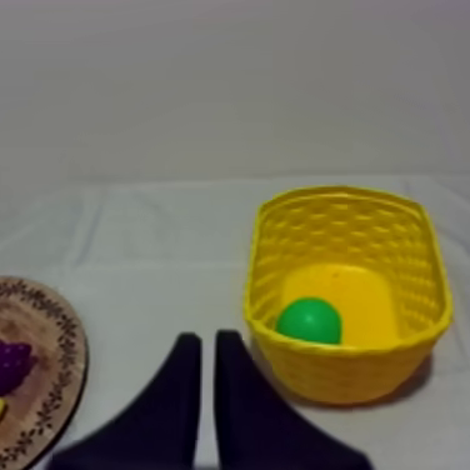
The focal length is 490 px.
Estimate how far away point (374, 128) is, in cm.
66.9
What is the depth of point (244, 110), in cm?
66.6
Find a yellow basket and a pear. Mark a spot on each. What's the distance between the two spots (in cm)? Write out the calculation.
Yellow basket: pixel (350, 370), depth ≈ 36.5 cm
Pear: pixel (316, 315), depth ≈ 43.7 cm
Difference in the image plane ≈ 3.7 cm
Depth difference = 43.7 - 36.5 = 7.2 cm
Total distance = sqrt(difference in the image plane^2 + depth difference^2) = sqrt(3.7^2 + 7.2^2) = 8.1 cm
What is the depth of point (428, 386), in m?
0.427
